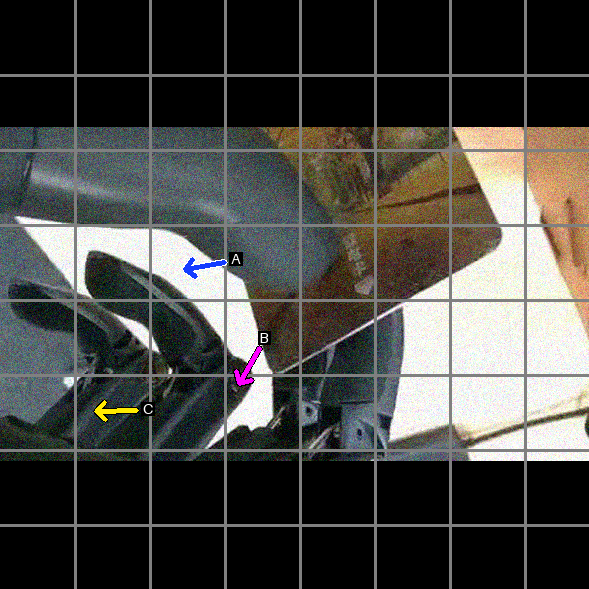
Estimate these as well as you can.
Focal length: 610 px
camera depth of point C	151 mm
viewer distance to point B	159 mm
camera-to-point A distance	316 mm
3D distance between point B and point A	165 mm
